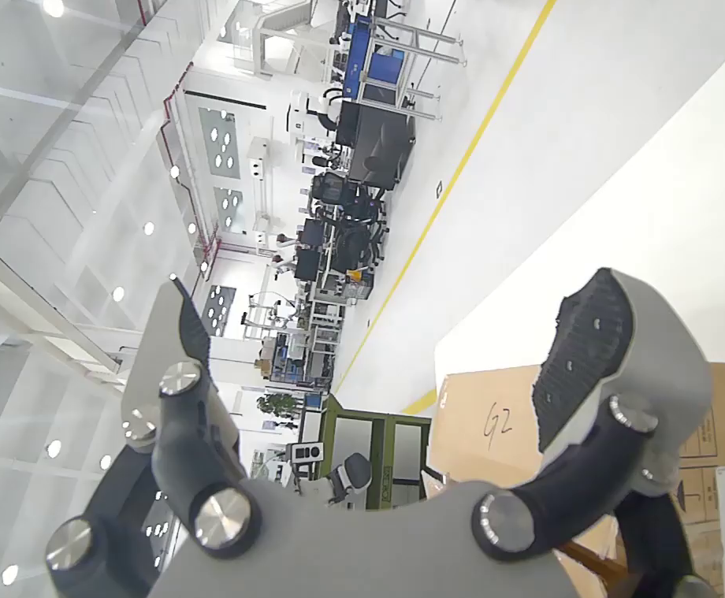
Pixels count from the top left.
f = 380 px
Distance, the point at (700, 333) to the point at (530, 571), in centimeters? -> Approximately 40.8 centimeters
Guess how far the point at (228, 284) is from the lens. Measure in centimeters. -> Approximately 673.0 centimeters
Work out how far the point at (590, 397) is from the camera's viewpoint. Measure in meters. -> Approximately 0.074 meters
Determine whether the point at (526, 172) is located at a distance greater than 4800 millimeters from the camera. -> No
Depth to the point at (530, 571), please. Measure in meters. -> Approximately 0.054 meters
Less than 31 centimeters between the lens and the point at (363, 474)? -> No
